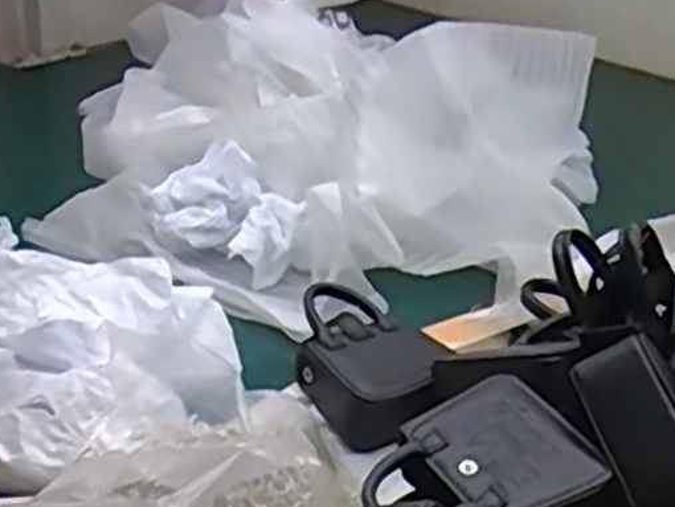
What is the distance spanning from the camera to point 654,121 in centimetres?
103.8

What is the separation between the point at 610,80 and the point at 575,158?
12.09 inches

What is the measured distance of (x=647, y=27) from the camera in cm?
131.0

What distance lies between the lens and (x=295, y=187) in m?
0.741

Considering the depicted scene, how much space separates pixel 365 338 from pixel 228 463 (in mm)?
230

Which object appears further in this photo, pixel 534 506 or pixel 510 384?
pixel 510 384

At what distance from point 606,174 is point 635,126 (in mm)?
124

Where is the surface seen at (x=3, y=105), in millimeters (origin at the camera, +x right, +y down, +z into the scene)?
(-360, -159, 1070)

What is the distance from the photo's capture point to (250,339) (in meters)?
0.625

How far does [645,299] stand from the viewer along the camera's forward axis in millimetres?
473

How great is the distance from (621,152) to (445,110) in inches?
14.99

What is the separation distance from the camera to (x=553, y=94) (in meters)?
0.708

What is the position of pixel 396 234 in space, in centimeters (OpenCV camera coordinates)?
(4.0, -1.3, 68.3)

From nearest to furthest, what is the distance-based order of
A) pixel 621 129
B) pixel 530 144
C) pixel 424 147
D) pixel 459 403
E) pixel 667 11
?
pixel 459 403 < pixel 424 147 < pixel 530 144 < pixel 621 129 < pixel 667 11

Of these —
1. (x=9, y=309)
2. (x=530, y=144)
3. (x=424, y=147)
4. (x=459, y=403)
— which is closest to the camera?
(x=459, y=403)

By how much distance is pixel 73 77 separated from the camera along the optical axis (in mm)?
1108

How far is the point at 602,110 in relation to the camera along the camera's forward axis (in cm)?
102.1

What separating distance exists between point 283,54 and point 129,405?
43.3 cm

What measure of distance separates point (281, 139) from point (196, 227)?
0.113 metres

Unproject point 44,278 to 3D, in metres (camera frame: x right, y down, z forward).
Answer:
(-0.153, 0.013, 0.518)

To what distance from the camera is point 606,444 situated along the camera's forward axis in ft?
1.297

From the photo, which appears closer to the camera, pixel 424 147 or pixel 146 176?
pixel 424 147
